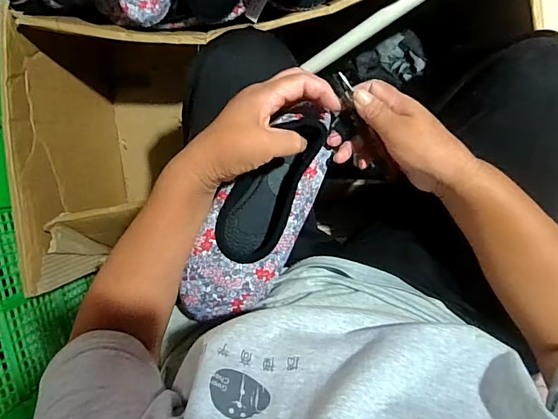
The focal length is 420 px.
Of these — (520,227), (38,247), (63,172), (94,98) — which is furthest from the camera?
(94,98)

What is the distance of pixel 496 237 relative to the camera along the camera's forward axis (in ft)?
1.274

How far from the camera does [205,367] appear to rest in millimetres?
300

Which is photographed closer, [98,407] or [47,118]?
[98,407]

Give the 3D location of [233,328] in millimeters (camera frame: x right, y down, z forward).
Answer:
(-37, 96, 342)

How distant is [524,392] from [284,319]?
0.176m

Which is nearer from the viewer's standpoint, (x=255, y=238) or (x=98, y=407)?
(x=98, y=407)

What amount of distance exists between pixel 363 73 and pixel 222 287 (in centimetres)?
50.7

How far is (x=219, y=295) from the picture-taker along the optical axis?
1.407 ft

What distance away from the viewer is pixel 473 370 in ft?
1.091

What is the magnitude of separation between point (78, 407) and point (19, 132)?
48.5 centimetres

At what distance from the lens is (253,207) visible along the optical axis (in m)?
0.451

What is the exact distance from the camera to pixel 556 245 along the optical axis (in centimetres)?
37.6

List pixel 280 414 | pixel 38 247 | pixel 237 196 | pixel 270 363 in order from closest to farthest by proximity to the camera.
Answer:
pixel 280 414
pixel 270 363
pixel 237 196
pixel 38 247

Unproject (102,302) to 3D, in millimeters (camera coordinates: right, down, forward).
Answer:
(-162, 86, 385)

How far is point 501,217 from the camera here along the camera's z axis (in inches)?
14.86

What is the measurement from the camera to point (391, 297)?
0.439m

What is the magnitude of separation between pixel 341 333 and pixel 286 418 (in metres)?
0.109

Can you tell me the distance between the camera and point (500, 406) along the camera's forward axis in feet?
0.987

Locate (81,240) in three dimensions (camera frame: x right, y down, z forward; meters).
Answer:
(-0.345, 0.054, 0.727)

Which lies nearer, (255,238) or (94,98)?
(255,238)

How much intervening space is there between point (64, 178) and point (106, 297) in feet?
1.402

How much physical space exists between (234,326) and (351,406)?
0.111 m
